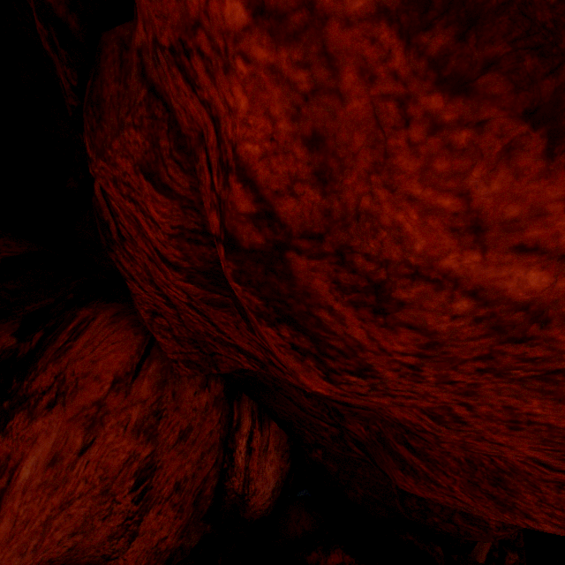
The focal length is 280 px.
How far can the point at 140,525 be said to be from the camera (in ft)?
16.5

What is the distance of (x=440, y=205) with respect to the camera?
96 centimetres

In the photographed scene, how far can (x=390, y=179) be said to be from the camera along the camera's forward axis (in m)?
1.00

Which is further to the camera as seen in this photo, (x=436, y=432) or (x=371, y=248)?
(x=436, y=432)

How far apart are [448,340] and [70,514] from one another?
626 cm

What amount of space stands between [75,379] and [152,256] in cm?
323

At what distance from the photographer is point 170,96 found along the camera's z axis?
1748 mm

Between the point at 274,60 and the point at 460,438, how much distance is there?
8.58ft

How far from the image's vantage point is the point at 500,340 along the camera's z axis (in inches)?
46.5

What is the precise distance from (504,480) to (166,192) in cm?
443

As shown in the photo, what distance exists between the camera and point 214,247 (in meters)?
2.45

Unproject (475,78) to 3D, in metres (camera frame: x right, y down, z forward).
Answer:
(0.54, -0.57, 0.79)

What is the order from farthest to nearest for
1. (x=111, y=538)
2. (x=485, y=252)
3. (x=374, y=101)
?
(x=111, y=538) > (x=485, y=252) > (x=374, y=101)

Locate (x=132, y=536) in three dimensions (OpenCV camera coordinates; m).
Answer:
(-2.63, 4.46, 4.96)

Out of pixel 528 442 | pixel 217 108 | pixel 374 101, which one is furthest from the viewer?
pixel 528 442

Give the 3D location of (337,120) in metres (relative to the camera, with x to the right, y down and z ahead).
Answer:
(0.20, -0.57, 1.00)

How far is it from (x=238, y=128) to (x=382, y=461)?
5240 millimetres

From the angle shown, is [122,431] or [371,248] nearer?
[371,248]

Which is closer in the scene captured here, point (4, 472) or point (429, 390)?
point (429, 390)

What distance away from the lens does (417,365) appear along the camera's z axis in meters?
1.43

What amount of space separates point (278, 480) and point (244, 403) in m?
2.13

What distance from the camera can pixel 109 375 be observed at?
16.1 ft

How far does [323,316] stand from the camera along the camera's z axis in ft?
4.71
